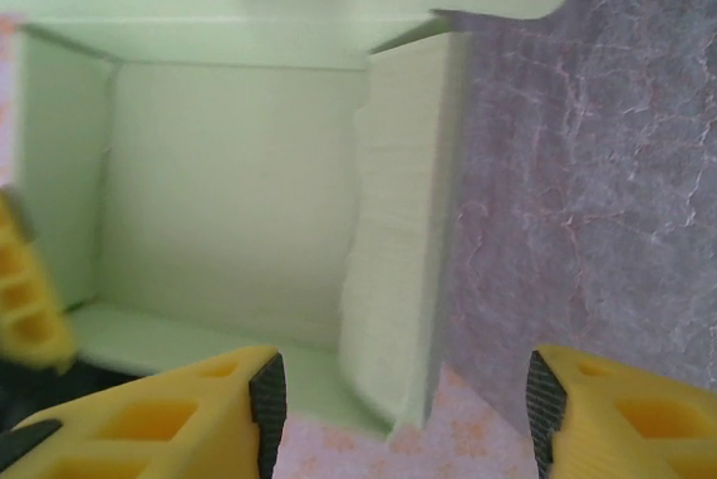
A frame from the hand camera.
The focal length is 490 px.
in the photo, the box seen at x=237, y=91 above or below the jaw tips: above
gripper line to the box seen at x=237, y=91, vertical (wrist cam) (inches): 1 up
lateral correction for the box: left
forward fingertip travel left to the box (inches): 4
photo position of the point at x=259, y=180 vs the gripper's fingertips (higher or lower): higher
